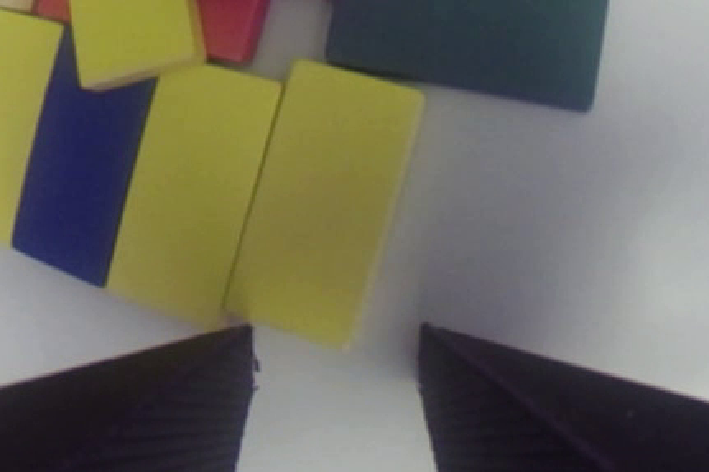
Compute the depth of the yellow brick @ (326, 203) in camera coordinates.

11.5 cm

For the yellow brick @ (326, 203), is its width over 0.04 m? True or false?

false

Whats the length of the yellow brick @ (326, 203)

4.1 cm

